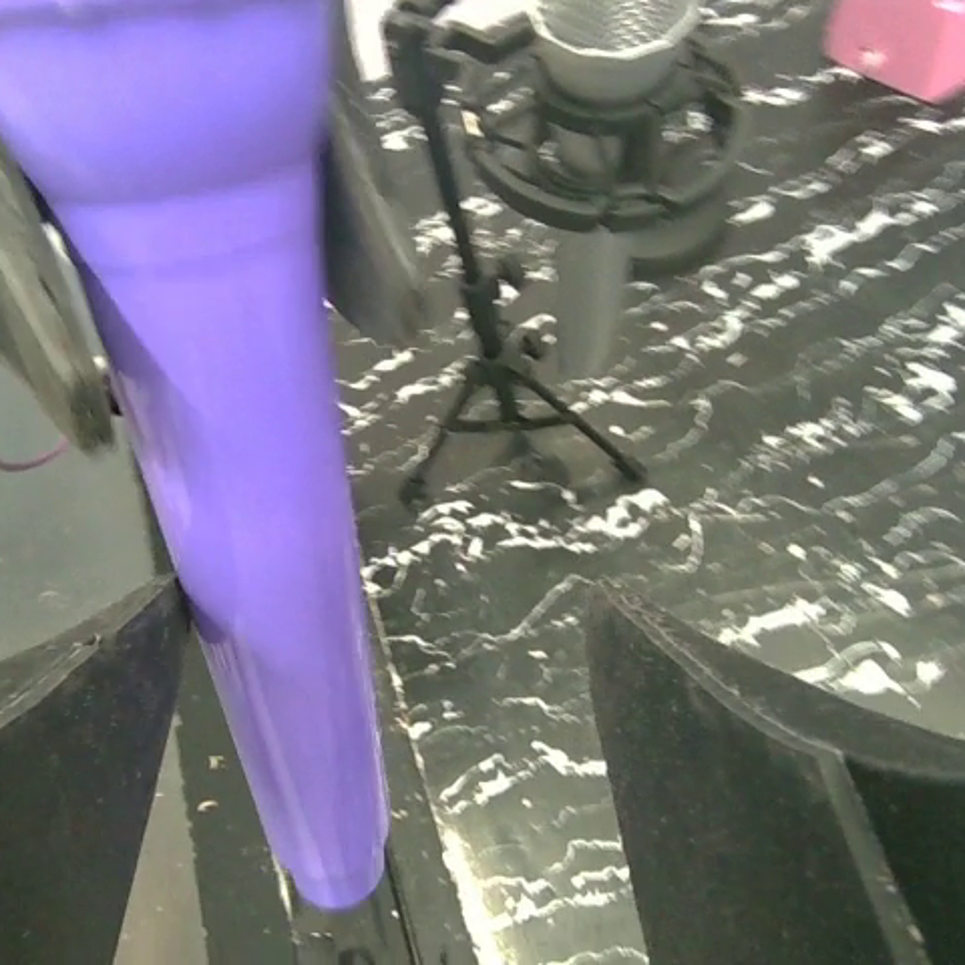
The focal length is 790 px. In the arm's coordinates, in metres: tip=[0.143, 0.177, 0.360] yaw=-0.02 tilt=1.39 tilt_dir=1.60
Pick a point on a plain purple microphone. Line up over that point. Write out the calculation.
Plain purple microphone: at (161, 119)
Spot straight below the gripper: (553, 820)
Error right in the image ≈ 0.000 m
Error up in the image ≈ 0.021 m
Image right, in the arm's axes = (cos(yaw), sin(yaw)) = (cos(-0.02), sin(-0.02)) = (1.000, -0.020)
Image up, in the arm's axes = (-sin(yaw), cos(yaw)) = (0.020, 1.000)
Move = error right · image right + error up · image up = 0.000 · (1.000, -0.020) + 0.021 · (0.020, 1.000) = (0.000, 0.021) m
Target = tip + move = (0.143, 0.177) + (0.000, 0.021) = (0.143, 0.198) m
Distance to move = √(0.000² + 0.021²) = 0.021 m
Lined up already (within 0.02 m)? 0.021 ≥ 0.02, so no
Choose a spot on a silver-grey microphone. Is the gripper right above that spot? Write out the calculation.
Silver-grey microphone: at (604, 51)
Spot straight below the gripper: (553, 820)
Error right in the image ≈ 0.063 m
Error up in the image ≈ 0.168 m
Image right, in the arm's axes = (cos(yaw), sin(yaw)) = (cos(-0.02), sin(-0.02)) = (1.000, -0.020)
Image up, in the arm's axes = (-sin(yaw), cos(yaw)) = (0.020, 1.000)
Move = error right · image right + error up · image up = 0.063 · (1.000, -0.020) + 0.168 · (0.020, 1.000) = (0.066, 0.167) m
Target = tip + move = (0.143, 0.177) + (0.066, 0.167) = (0.209, 0.344) m
Distance to move = √(0.066² + 0.167²) = 0.180 m
Lined up (within 0.02 m)? 0.180 ≥ 0.02, so no
